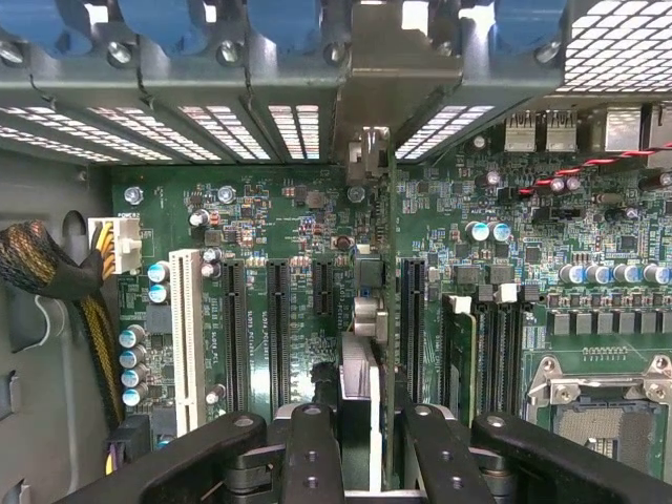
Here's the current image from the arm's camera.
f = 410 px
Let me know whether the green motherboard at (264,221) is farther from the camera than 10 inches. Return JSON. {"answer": false}
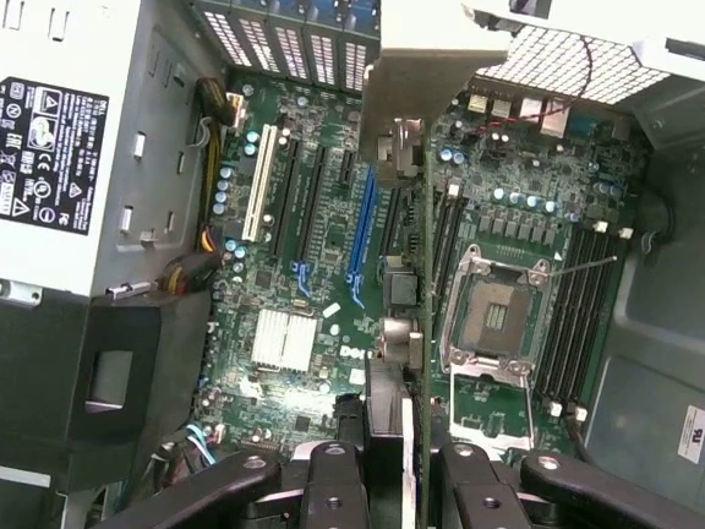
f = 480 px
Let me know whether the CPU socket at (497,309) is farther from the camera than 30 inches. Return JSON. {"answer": false}
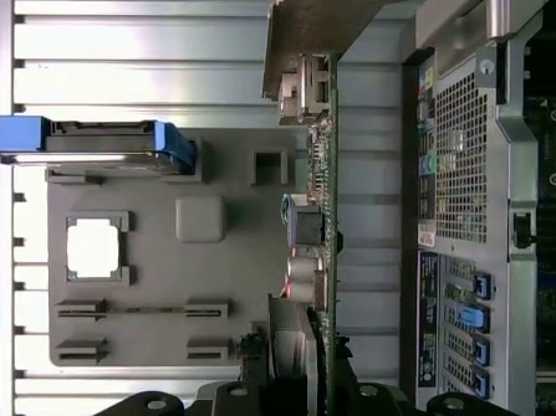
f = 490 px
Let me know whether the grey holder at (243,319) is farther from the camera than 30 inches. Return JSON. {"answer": false}
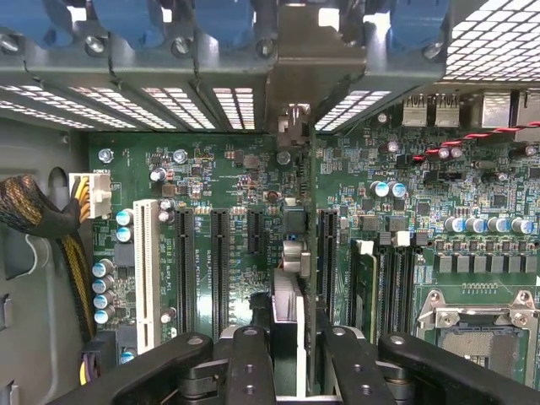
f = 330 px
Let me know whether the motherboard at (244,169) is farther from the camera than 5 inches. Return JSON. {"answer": true}
